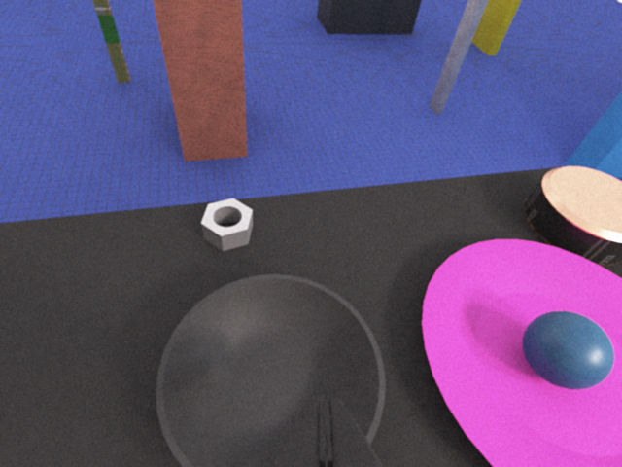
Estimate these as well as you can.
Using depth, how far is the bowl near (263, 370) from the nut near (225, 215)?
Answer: 4.7 inches.
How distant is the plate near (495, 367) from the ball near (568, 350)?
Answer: 1.6 inches.
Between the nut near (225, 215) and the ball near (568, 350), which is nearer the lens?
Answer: The ball.
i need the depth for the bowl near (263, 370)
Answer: 8.0 inches.
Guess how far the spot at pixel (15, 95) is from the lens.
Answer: 70.5 inches.
